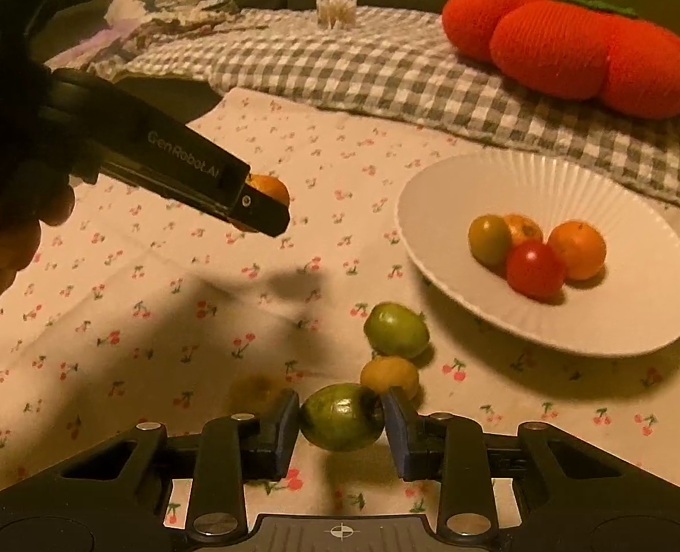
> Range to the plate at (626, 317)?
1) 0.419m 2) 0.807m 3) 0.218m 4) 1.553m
3) 0.218m
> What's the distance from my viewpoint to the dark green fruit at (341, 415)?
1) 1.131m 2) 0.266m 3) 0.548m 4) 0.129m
4) 0.129m
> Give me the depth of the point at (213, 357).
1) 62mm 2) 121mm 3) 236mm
3) 236mm
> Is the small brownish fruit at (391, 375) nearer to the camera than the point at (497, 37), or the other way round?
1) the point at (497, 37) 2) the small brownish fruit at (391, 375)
2) the small brownish fruit at (391, 375)
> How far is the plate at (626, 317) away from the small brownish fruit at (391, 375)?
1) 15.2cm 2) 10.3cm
1) 15.2cm
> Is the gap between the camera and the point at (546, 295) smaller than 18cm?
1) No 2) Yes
1) No
